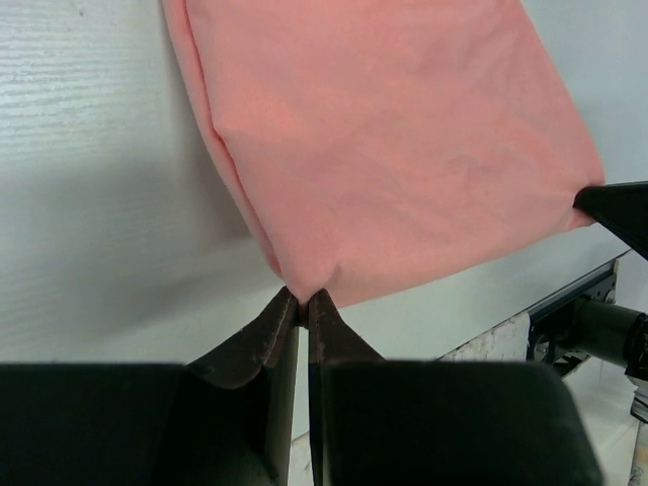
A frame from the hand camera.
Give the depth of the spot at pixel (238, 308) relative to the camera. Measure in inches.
Maybe 8.4 inches.

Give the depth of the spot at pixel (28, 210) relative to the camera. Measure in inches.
Maybe 6.0 inches.

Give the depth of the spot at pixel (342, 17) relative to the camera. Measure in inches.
Maybe 8.0 inches.

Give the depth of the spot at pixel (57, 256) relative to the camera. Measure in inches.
Maybe 6.3 inches.

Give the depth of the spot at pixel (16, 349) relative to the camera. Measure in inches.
Maybe 6.3 inches.

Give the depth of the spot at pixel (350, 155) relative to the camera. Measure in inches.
Maybe 8.0 inches.

